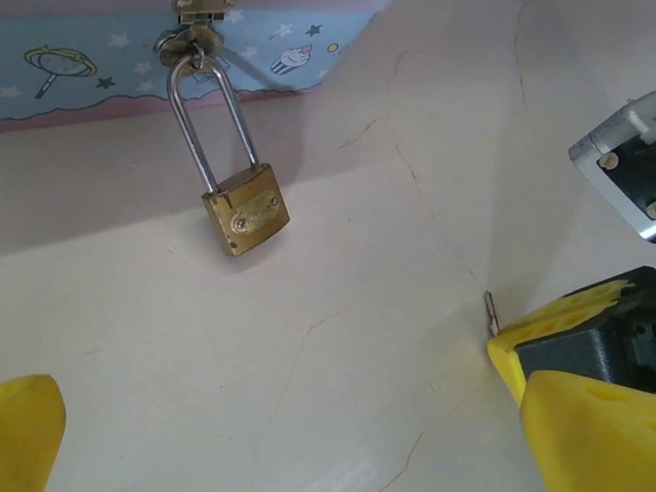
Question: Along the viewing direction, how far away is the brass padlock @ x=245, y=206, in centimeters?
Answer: 17.2 cm

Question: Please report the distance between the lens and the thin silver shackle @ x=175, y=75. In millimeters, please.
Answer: 152 mm

